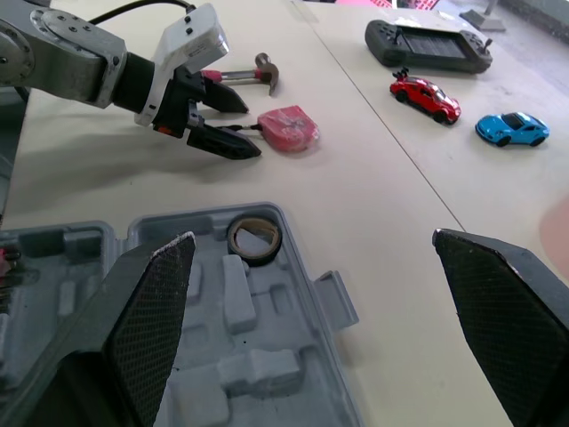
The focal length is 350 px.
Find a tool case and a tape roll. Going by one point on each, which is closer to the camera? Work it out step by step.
Tool case: at (258, 360), depth: about 21.6 cm
Tape roll: at (253, 236), depth: about 28.3 cm
Compare the depths: 21.6 < 28.3
Closer: tool case
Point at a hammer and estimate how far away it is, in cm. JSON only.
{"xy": [265, 73], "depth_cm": 44.9}
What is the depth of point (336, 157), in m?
0.38
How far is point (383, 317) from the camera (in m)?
0.26
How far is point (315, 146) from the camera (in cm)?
38.8
